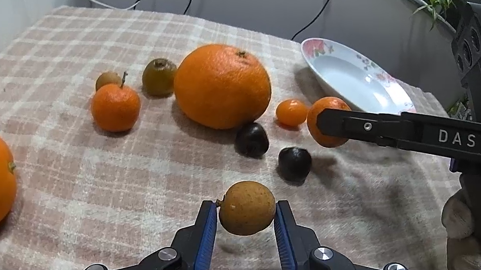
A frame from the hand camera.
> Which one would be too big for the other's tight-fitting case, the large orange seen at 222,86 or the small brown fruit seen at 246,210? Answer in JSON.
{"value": "the large orange"}
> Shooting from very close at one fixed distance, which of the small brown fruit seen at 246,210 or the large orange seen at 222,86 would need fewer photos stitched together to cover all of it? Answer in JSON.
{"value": "the small brown fruit"}
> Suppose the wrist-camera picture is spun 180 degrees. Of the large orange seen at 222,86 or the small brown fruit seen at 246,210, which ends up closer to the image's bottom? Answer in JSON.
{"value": "the large orange"}
